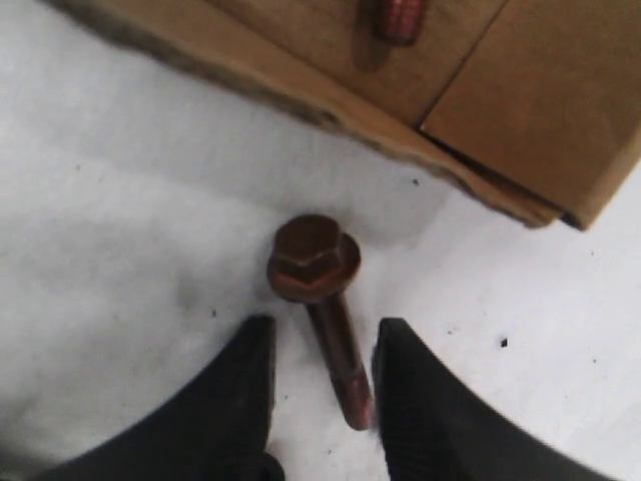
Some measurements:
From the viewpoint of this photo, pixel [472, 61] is 10.2cm away.
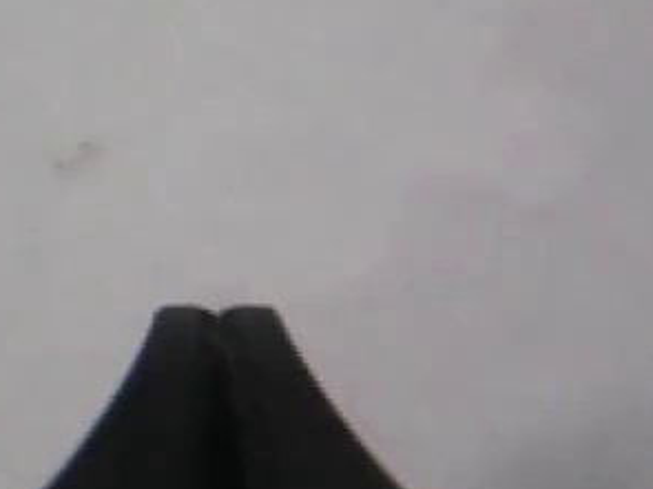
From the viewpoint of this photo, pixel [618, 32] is 24.4cm away.
